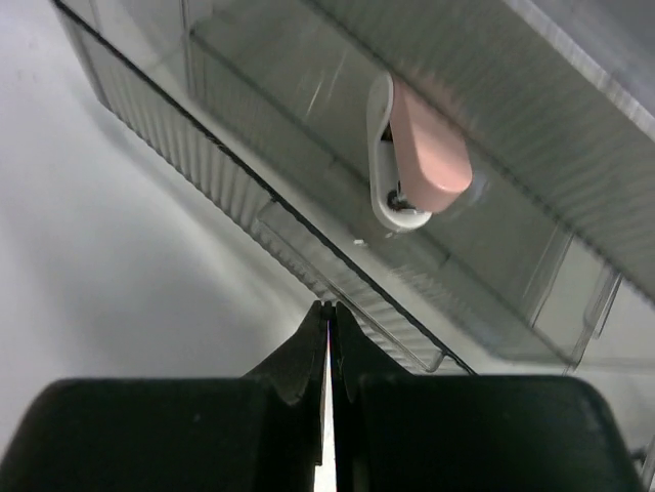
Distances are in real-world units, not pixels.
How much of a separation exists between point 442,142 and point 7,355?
202mm

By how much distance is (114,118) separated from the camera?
21.2 cm

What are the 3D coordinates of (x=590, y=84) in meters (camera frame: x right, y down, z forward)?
(0.062, -0.039, 0.095)

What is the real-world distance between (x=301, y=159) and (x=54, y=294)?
0.13 meters

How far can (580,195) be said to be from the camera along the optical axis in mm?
122

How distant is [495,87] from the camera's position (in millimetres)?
112

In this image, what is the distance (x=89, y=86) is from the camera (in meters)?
0.21

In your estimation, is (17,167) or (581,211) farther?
(17,167)

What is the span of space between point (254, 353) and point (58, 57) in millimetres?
187

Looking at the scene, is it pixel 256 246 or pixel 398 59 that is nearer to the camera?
pixel 398 59

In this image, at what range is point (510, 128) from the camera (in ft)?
0.39

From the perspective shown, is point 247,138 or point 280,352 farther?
point 247,138

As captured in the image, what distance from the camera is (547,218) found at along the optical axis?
0.14 m

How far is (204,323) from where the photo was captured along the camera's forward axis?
0.20 m

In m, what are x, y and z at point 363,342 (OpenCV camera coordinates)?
(0.008, 0.024, 0.102)

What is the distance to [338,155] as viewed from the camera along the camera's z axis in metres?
0.18

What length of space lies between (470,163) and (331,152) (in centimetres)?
6.7
